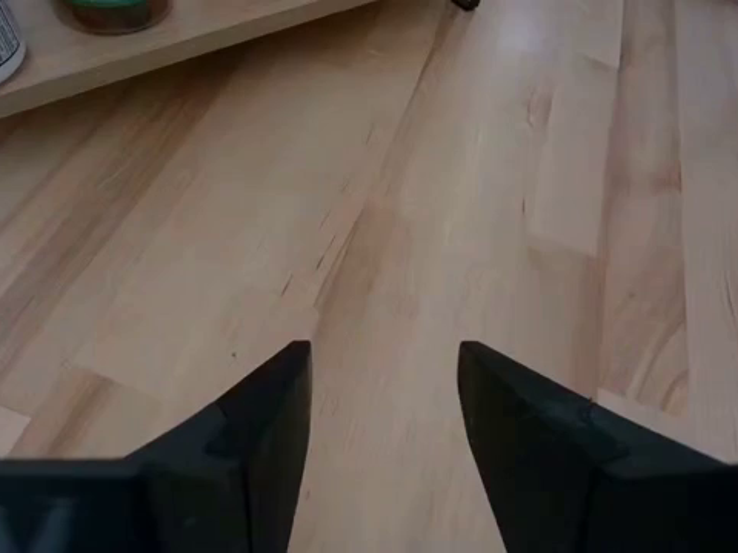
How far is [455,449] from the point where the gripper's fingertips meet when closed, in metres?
0.127

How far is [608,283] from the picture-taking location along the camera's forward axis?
280 millimetres

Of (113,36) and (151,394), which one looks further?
(113,36)

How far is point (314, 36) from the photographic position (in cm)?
34.7

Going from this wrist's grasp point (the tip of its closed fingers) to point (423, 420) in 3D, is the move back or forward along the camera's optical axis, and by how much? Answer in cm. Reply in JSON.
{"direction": "forward", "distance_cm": 11.3}

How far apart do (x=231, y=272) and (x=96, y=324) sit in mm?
65

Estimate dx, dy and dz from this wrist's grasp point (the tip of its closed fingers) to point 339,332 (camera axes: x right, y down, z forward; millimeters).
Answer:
(-20, 7, 127)

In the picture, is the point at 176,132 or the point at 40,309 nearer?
the point at 40,309

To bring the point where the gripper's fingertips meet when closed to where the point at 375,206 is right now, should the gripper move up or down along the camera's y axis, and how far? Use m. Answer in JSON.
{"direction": "up", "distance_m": 0.059}

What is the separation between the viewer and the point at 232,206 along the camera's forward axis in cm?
26.3

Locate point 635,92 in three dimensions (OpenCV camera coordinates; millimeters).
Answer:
(196, -136, 374)

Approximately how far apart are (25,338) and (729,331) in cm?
35.3

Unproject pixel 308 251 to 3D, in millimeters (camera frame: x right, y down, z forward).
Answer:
(-32, -13, 257)

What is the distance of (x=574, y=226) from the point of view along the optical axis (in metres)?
0.297

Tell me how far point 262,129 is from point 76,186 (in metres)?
0.107

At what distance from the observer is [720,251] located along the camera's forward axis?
1.005ft

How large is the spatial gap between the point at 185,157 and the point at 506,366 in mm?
238

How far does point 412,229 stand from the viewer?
27.5 centimetres

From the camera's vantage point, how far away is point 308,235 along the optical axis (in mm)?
261

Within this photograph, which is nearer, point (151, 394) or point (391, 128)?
point (151, 394)

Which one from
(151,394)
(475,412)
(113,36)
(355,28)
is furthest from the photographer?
(355,28)

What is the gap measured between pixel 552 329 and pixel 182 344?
0.182m

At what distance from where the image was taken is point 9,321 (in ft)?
0.694

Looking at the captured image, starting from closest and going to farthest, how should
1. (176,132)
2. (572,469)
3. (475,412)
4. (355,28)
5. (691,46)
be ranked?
(572,469) → (475,412) → (176,132) → (355,28) → (691,46)

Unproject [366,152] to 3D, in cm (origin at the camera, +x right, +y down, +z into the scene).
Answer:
(-0.2, -7.4, 29.9)

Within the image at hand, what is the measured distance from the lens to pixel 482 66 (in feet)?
1.181

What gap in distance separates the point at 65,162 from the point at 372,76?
0.196m
